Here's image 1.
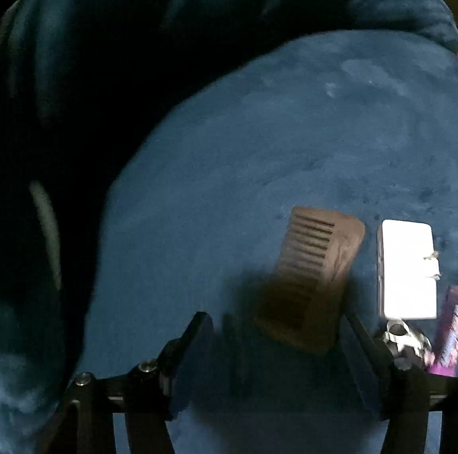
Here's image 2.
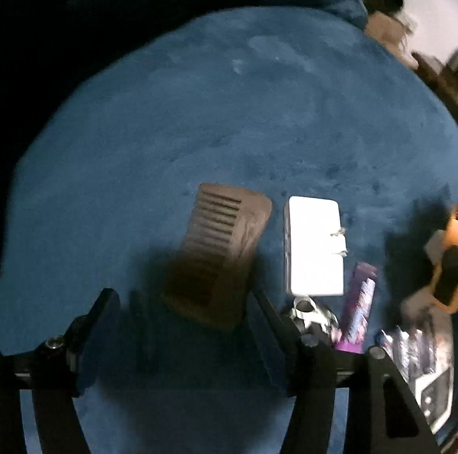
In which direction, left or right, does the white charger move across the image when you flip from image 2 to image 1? right
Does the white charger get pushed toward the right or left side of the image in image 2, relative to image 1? left
